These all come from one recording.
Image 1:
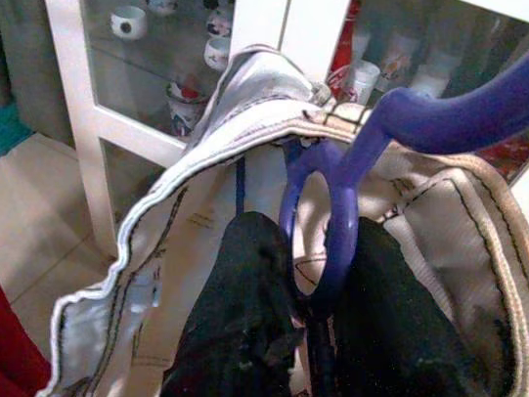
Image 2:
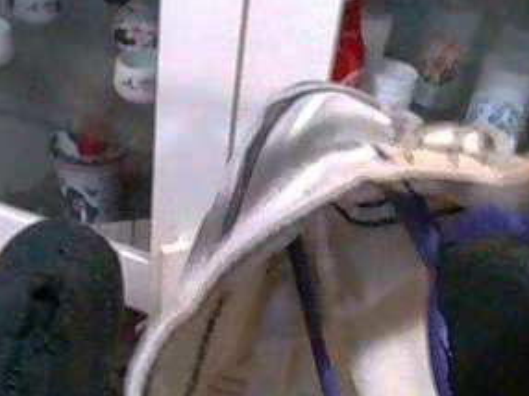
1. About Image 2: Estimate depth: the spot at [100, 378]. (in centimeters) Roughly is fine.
8cm
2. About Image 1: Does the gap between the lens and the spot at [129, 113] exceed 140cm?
no
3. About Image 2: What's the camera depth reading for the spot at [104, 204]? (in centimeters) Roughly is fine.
85cm
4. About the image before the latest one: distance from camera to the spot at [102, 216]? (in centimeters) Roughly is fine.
83cm
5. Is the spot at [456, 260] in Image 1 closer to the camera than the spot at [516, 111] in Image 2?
yes
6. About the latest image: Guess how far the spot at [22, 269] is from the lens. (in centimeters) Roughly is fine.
8cm
